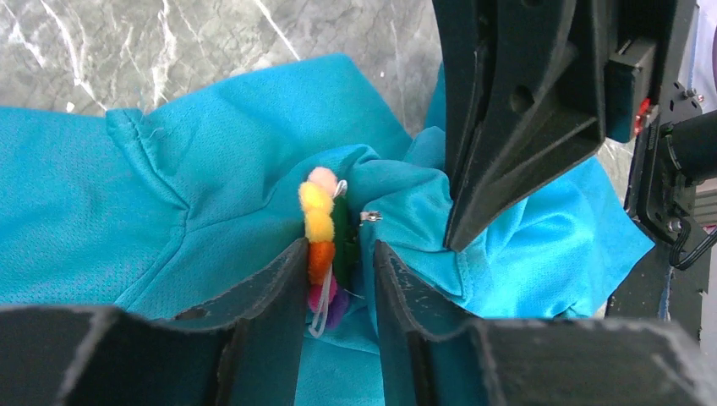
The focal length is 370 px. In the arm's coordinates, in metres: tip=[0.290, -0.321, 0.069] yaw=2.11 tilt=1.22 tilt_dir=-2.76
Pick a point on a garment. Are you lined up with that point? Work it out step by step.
Garment: pixel (150, 211)
Spot straight below the gripper: (341, 248)
Gap right in the image ≈ -0.074 m
Gap up in the image ≈ 0.013 m
Image right, in the arm's axes = (cos(yaw), sin(yaw)) = (cos(2.11), sin(2.11)) = (-0.513, 0.858)
Image up, in the arm's axes = (-sin(yaw), cos(yaw)) = (-0.858, -0.513)
Move = gap right * image right + gap up * image up = -0.074 * (-0.513, 0.858) + 0.013 * (-0.858, -0.513) = (0.027, -0.070) m
Target = tip + move = (0.290, -0.321) + (0.027, -0.070) = (0.317, -0.391) m
Length of the move = sqrt(0.027^2 + (-0.070)^2) = 0.075 m
Lined up (within 0.02 m)? 0.075 >= 0.02, so no
